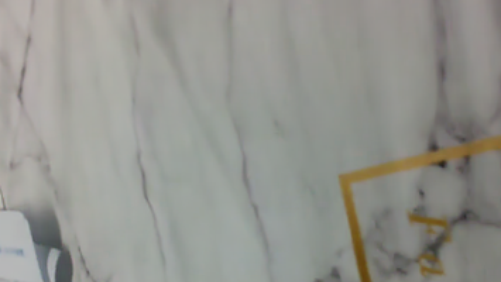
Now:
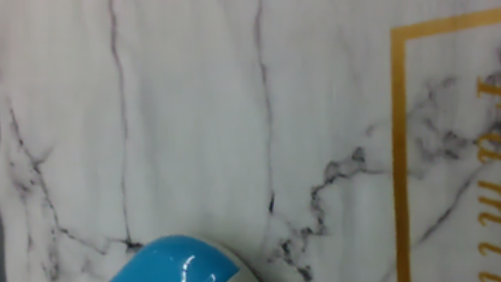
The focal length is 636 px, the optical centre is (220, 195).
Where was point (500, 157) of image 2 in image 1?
[436, 272]
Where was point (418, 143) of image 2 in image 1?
[375, 262]
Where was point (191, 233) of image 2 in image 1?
out of view
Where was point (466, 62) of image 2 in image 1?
[397, 199]
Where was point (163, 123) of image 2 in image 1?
[188, 253]
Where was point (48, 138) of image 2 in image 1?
[108, 269]
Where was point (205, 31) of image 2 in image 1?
[209, 181]
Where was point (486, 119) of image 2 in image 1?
[420, 242]
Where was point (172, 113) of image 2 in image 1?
[194, 245]
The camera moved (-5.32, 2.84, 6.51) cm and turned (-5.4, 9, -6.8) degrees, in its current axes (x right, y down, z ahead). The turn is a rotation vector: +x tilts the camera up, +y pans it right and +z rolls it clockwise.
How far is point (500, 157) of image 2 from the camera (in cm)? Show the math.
Same point in image 1: (436, 272)
Lens distortion: small
Without the rotation = (436, 272) rotated by (5.4, -9, 6.8) degrees = (322, 228)
Parallax in x = 322 - 500 = -178 px
Pixels from centre = 322 - 220 = 102 px
Depth = (focal length · move right - pixels from centre · move ahead) / parallax = (636 · (-5.32) - 102 · 6.51) / (-178) = (-3383.52 - 664.02) / (-178) = -4047.54 / (-178) = 22.7 cm
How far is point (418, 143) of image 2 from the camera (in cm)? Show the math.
Same point in image 1: (375, 262)
Lens distortion: small
Without the rotation = (375, 262) rotated by (5.4, -9, 6.8) degrees = (267, 212)
Parallax in x = 267 - 418 = -151 px
Pixels from centre = 267 - 220 = 47 px
Depth = (focal length · move right - pixels from centre · move ahead) / parallax = (636 · (-5.32) - 47 · 6.51) / (-151) = (-3383.52 - 305.97) / (-151) = -3689.49 / (-151) = 24.4 cm
